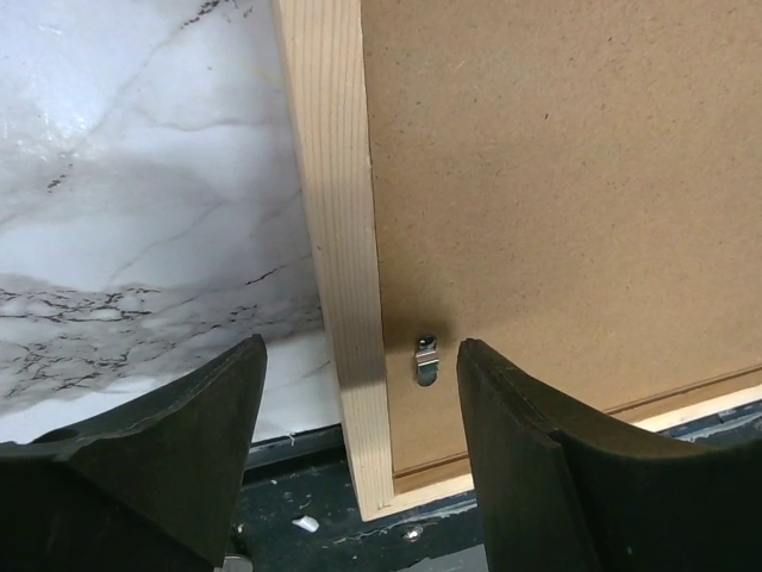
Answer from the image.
How much space is there between your fingertips and the small metal clip at <426, 358>? Roughly is fine. Roughly 29 millimeters.
